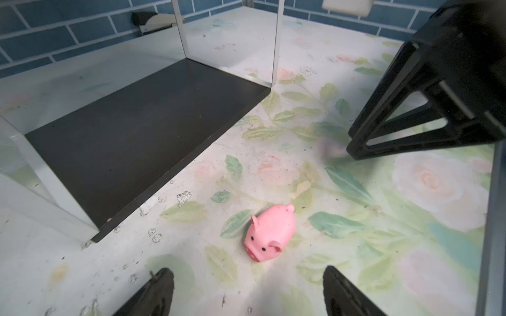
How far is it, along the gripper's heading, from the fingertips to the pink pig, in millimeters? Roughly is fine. 42
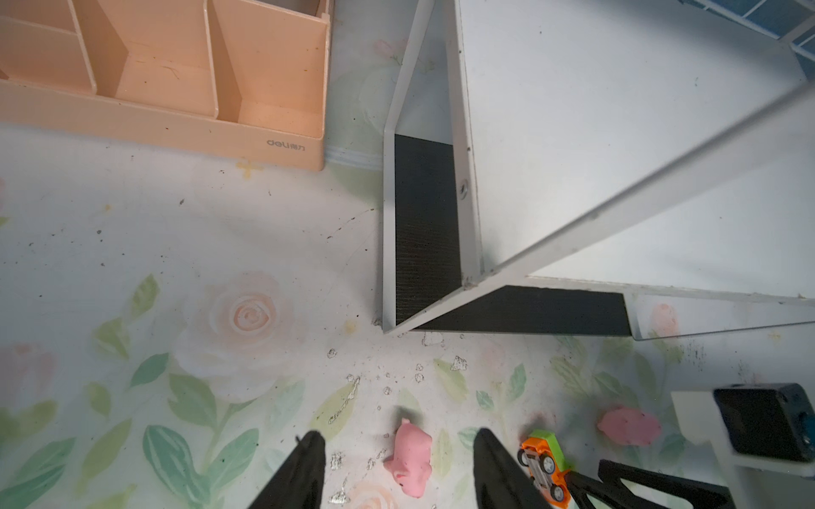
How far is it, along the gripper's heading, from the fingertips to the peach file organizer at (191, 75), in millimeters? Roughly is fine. 222
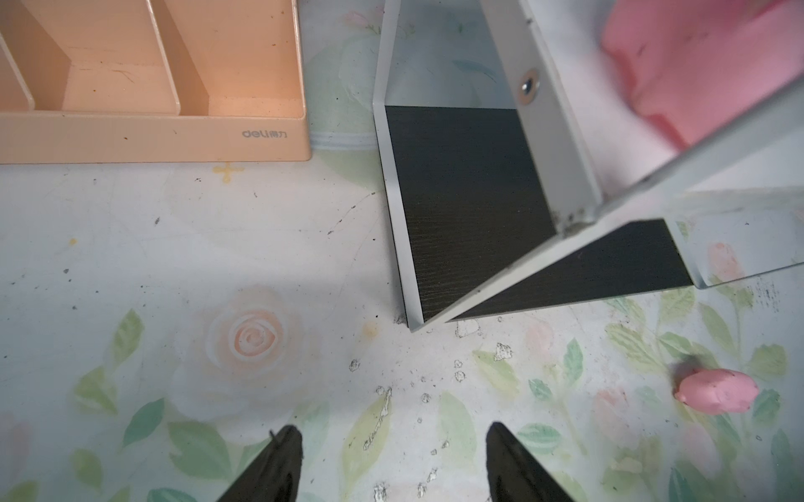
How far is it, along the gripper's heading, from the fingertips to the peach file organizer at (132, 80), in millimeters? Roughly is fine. 175
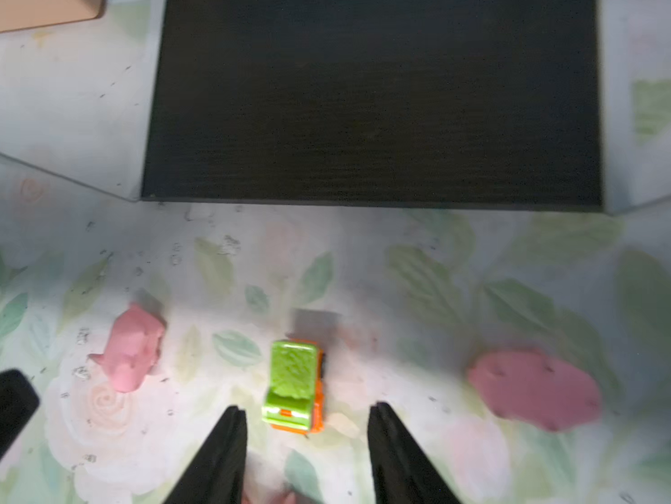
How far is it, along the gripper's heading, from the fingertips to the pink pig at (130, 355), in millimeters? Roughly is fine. 75
